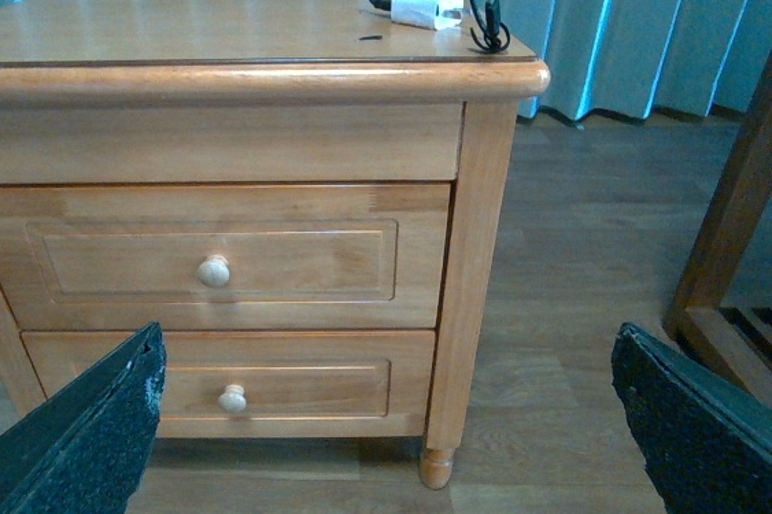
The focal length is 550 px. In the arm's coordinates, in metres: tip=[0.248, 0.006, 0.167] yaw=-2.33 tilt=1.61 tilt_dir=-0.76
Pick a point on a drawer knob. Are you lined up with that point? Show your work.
Drawer knob: pixel (213, 272)
Where the gripper would land if it went straight down: below the image
Error right in the image ≈ -0.109 m
Error up in the image ≈ 0.283 m
Image right, in the arm's axes = (cos(yaw), sin(yaw)) = (cos(-2.33), sin(-2.33)) = (-0.688, -0.725)
Image up, in the arm's axes = (-sin(yaw), cos(yaw)) = (0.725, -0.688)
Move = error right * image right + error up * image up = -0.109 * (-0.688, -0.725) + 0.283 * (0.725, -0.688) = (0.280, -0.116) m
New position = tip + move = (0.248, 0.006) + (0.280, -0.116) = (0.528, -0.110) m
Length of the move = sqrt(0.280^2 + (-0.116)^2) = 0.303 m
Lined up (within 0.02 m)? 0.303 >= 0.02, so no
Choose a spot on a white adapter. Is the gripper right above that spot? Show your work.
White adapter: pixel (423, 8)
Where the gripper would land if it went straight down: below the image
Error right in the image ≈ 0.063 m
Error up in the image ≈ 0.384 m
Image right, in the arm's axes = (cos(yaw), sin(yaw)) = (cos(-2.33), sin(-2.33)) = (-0.688, -0.725)
Image up, in the arm's axes = (-sin(yaw), cos(yaw)) = (0.725, -0.688)
Move = error right * image right + error up * image up = 0.063 * (-0.688, -0.725) + 0.384 * (0.725, -0.688) = (0.235, -0.310) m
New position = tip + move = (0.248, 0.006) + (0.235, -0.310) = (0.483, -0.304) m
Length of the move = sqrt(0.235^2 + (-0.310)^2) = 0.389 m
Lined up (within 0.02 m)? 0.389 >= 0.02, so no
